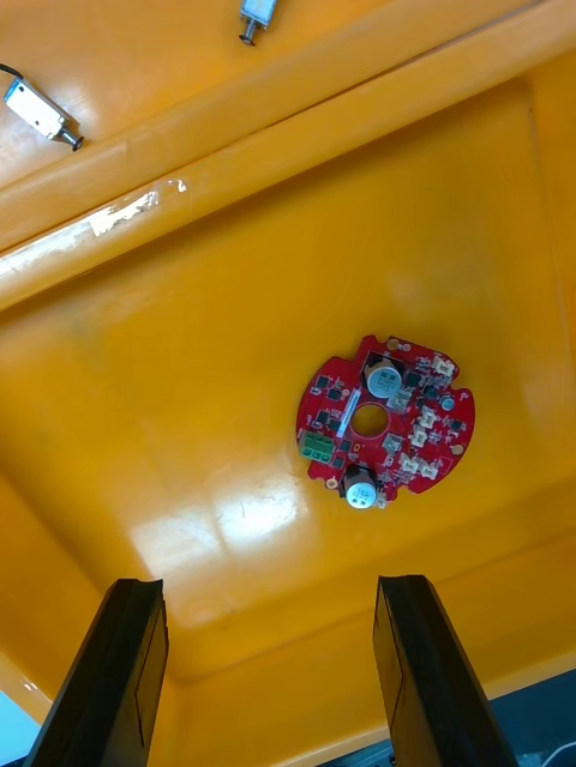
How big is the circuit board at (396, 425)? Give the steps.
Physical size ≈ 9.0 cm
Edge pixels: (304, 394), (465, 449)
Size in the image = √((465 - 304)² + (449 - 394)²) = 170 px
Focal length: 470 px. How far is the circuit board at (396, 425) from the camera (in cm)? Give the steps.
Distance from the camera = focal length × physical size / size in the image = 470 × 9.0 / 170 = 24.9 cm
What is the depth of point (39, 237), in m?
0.142
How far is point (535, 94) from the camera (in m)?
0.196
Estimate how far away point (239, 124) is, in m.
0.136
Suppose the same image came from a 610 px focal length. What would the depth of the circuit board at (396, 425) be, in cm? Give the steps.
Distance from the camera = focal length × physical size / size in the image = 610 × 9.0 / 170 = 32.3 cm
